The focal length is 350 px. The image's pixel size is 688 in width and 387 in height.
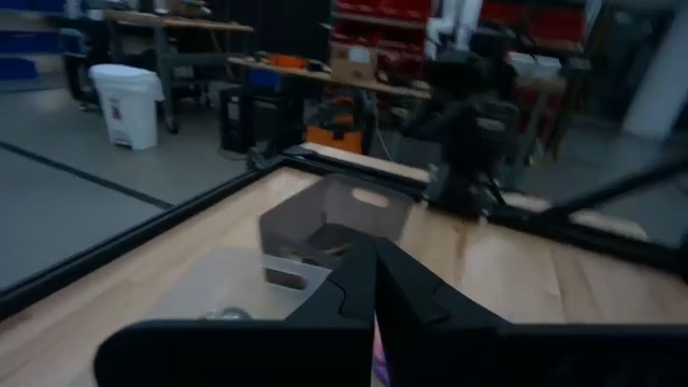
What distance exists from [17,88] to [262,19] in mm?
3061

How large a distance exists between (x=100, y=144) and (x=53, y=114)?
1.056 meters

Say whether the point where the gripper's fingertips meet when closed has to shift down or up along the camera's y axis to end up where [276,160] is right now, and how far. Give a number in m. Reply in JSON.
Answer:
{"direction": "up", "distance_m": 0.096}

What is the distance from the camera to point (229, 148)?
128.82 inches

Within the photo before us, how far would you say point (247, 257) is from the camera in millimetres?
351

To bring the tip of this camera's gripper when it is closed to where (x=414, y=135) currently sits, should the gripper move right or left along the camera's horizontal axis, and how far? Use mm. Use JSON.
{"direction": "right", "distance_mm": 80}

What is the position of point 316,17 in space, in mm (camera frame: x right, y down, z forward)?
(-332, -2006, 3879)

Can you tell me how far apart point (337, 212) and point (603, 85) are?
554.8 centimetres

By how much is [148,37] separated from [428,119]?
4019 millimetres

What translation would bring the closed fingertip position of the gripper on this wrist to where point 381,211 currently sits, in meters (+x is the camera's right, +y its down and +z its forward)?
(0.043, 0.003, 0.420)

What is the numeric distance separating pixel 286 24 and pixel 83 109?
8.055 ft

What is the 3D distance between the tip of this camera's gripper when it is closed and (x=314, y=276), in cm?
23.5

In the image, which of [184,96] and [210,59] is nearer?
[210,59]

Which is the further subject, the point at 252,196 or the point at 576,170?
the point at 576,170

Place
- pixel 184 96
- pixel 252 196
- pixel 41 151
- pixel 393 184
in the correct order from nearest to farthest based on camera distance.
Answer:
pixel 252 196, pixel 393 184, pixel 41 151, pixel 184 96

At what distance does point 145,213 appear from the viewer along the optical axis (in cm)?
212.1

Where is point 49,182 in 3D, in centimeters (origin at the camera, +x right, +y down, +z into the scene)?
(-198.5, -9.8, 230.5)

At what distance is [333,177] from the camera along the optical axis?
1.798 feet

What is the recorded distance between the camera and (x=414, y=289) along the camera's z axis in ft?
0.232

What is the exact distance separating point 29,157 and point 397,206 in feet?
10.606

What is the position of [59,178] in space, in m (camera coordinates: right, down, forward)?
(-1.970, -0.123, 2.366)

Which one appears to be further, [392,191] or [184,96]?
[184,96]

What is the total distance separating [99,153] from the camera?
111.95 inches

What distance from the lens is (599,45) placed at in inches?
172.34

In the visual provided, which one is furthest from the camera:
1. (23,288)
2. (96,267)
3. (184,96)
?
(184,96)

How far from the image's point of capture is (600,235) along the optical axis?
615 millimetres

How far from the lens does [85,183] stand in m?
2.354
